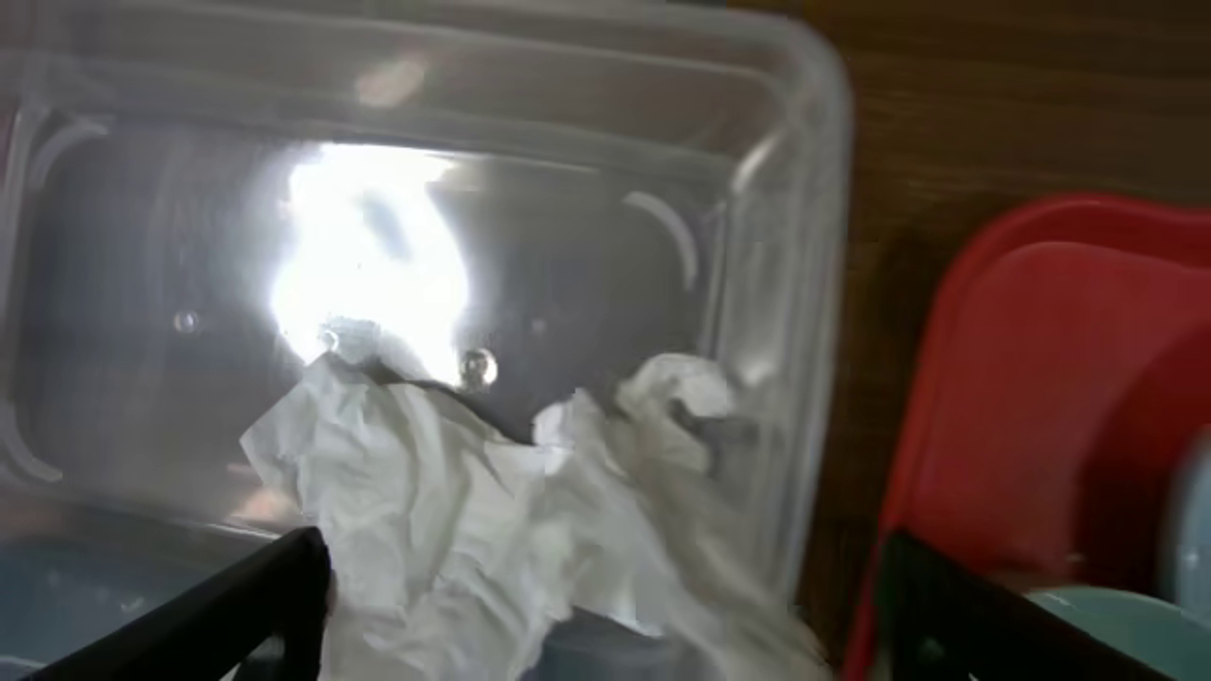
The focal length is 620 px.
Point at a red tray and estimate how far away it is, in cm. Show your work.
Position in the image: (1056, 417)
Opposite edges: (1020, 570), (1111, 197)
Apparent span = √((1111 − 1020)² + (570 − 197)²) = 384 px
Physical span ≈ 13.5 cm
Depth = focal length × physical span / apparent span = 620 × 13.5 / 384 = 21.8 cm
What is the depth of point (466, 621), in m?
0.187
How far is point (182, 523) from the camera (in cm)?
24.7
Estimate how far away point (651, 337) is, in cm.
23.0
